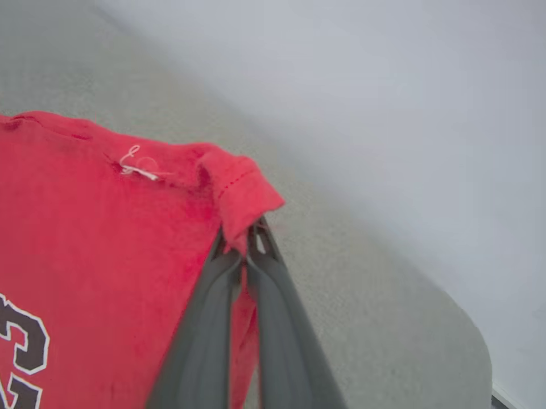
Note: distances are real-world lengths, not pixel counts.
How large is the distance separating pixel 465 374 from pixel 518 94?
35.0 cm

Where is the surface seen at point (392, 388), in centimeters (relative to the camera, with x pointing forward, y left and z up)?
(31.4, -12.9, -19.9)

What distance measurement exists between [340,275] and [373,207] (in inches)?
10.22

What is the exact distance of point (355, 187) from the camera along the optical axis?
56.1cm

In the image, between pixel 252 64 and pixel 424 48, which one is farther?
pixel 252 64

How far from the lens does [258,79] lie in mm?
509

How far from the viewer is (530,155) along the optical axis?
1.277ft

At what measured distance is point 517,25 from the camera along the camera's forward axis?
313 mm

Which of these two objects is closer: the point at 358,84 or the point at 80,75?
the point at 80,75

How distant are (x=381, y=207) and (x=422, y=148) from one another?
144 millimetres

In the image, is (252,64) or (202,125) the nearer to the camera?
(202,125)

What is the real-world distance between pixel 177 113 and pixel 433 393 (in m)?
0.467

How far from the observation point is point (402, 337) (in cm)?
34.8

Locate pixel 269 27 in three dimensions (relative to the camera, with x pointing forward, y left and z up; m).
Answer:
(0.440, 0.006, 0.282)

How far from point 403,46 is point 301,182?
21.8 centimetres

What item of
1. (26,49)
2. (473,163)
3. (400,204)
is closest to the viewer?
(26,49)

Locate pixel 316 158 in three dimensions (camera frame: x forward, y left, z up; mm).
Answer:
(563, -83, 91)

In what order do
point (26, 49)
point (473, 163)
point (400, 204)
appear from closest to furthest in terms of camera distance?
point (26, 49)
point (473, 163)
point (400, 204)

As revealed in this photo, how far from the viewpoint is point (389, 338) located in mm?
340

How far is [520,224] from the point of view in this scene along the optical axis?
17.80 inches

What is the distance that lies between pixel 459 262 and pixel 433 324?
0.226 metres

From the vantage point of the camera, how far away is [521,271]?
0.500 m

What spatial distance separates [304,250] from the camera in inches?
13.59
